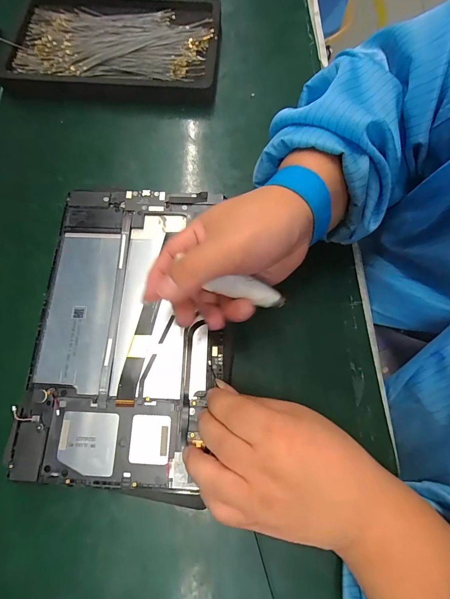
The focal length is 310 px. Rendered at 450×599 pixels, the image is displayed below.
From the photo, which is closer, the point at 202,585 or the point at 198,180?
the point at 202,585

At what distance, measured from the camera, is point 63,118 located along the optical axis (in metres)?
0.344

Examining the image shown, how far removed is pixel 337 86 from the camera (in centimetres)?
20.2

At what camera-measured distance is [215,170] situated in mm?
331

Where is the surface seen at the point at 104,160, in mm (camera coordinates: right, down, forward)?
(-137, -155, 339)

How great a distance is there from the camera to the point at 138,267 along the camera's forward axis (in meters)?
0.267

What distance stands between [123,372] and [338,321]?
0.187 metres

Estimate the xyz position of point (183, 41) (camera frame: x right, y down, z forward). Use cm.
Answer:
(-5.0, -30.2, 36.0)

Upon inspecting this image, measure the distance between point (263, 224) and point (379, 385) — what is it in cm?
17.9

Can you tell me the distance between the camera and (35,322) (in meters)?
0.524

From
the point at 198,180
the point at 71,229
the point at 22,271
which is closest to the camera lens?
the point at 71,229

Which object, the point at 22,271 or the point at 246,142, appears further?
the point at 22,271

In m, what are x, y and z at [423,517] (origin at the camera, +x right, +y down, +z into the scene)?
(0.106, 0.118, 0.181)

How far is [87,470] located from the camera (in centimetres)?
21.7

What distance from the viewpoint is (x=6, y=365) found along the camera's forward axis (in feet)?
1.714

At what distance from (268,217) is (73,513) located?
255mm

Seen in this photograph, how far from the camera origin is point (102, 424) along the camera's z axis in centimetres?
22.6

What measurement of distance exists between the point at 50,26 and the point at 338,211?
0.424 m

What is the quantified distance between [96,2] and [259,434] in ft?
1.726

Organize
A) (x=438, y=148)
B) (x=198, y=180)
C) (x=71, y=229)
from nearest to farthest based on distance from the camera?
(x=438, y=148)
(x=71, y=229)
(x=198, y=180)

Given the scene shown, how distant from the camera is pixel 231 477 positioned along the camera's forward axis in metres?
0.187

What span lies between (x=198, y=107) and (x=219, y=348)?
282 millimetres

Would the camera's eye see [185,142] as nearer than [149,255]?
No
